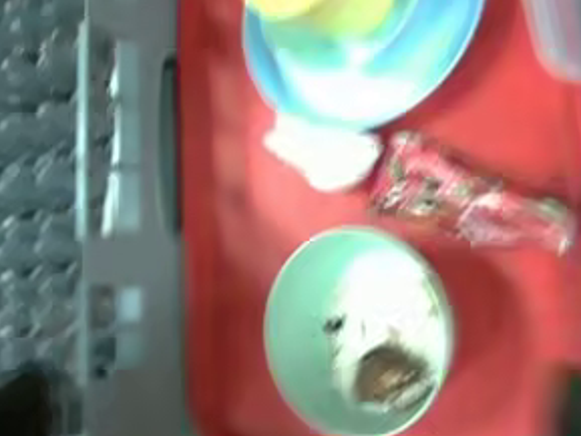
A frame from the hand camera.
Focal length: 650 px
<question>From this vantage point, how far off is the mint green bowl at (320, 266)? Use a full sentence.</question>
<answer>As far as I can tell, the mint green bowl at (320, 266) is 418 mm from the camera.</answer>
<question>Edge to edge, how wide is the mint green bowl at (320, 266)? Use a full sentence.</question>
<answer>From the image, the width of the mint green bowl at (320, 266) is estimated at 116 mm.</answer>
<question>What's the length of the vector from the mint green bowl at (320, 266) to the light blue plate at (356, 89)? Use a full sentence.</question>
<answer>A straight line from the mint green bowl at (320, 266) to the light blue plate at (356, 89) would be 122 mm long.</answer>
